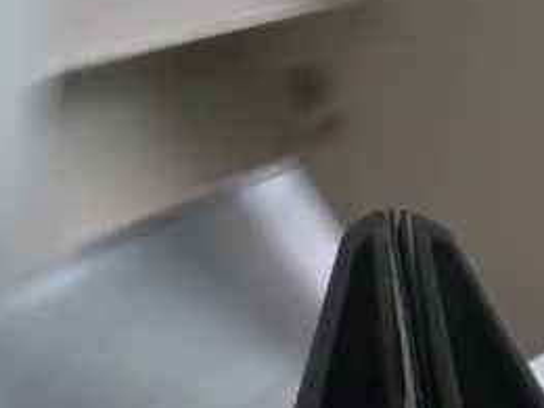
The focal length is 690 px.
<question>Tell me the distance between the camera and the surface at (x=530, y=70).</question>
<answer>About 62.7 cm.</answer>
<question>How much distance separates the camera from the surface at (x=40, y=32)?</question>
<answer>About 44.4 cm.</answer>
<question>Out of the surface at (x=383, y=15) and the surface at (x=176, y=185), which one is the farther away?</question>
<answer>The surface at (x=176, y=185).</answer>
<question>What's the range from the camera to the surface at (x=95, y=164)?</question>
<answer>About 79.2 cm.</answer>
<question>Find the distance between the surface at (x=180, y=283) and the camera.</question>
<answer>About 92.2 cm.</answer>
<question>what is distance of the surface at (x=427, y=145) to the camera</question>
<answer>About 74.3 cm.</answer>
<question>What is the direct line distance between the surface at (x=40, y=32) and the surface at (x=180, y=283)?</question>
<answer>About 52.3 cm.</answer>
